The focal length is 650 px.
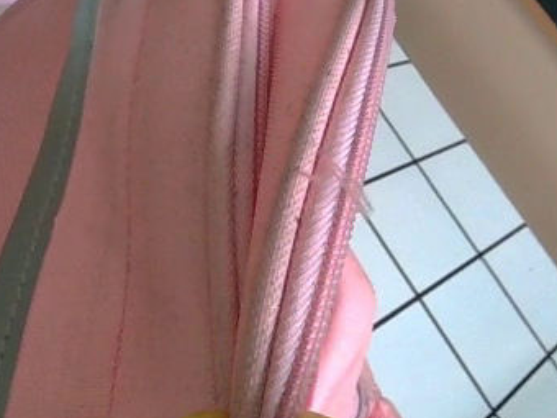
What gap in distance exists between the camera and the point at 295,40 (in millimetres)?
113

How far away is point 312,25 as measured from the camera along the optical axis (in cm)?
11.2

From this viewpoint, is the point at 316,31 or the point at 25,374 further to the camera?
the point at 25,374

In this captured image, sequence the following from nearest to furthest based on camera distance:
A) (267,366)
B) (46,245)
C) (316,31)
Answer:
(267,366)
(316,31)
(46,245)

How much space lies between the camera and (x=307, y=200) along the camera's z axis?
0.090m

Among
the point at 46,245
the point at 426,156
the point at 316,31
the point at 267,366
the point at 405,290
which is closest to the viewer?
the point at 267,366

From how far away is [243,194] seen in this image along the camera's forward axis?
0.107 metres

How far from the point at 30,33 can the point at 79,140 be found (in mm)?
68

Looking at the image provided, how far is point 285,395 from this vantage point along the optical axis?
8.0 centimetres

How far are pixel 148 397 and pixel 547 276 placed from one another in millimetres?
576

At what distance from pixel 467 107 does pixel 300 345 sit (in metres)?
0.680

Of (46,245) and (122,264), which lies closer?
(122,264)

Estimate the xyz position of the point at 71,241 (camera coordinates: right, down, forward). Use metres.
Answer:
(-0.050, 0.008, 0.154)

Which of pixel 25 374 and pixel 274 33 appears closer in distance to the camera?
pixel 274 33

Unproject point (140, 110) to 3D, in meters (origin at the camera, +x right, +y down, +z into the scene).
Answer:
(-0.031, -0.022, 0.143)

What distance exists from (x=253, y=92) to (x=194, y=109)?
0.017 meters

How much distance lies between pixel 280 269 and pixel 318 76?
34 millimetres

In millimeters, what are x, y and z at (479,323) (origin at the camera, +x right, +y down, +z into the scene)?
(162, 93, 535)

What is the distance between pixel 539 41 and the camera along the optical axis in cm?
65.8

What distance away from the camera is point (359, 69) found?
0.101 m

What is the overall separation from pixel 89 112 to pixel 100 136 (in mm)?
10

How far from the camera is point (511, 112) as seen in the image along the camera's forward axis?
2.268 feet

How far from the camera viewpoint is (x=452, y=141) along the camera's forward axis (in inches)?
25.62
